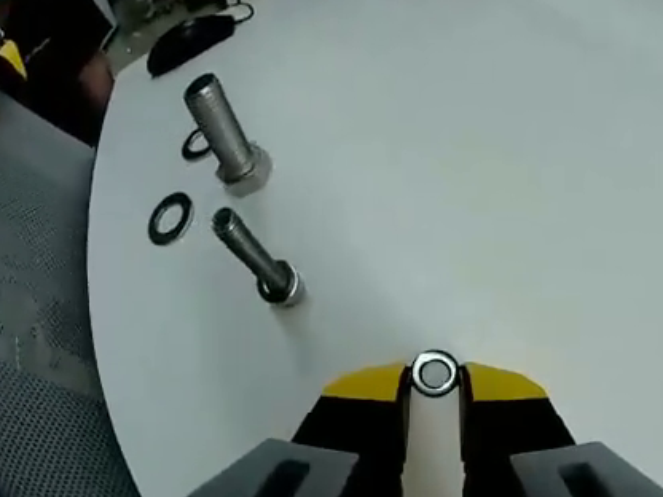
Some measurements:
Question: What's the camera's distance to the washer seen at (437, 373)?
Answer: 12 cm

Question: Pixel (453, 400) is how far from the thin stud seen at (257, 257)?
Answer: 9 cm

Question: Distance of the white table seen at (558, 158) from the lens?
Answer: 15 cm

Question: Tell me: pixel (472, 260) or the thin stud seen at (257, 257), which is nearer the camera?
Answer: The thin stud seen at (257, 257)

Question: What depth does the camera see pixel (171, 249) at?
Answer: 18 cm

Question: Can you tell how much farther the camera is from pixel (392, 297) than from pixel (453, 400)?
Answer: 2 cm

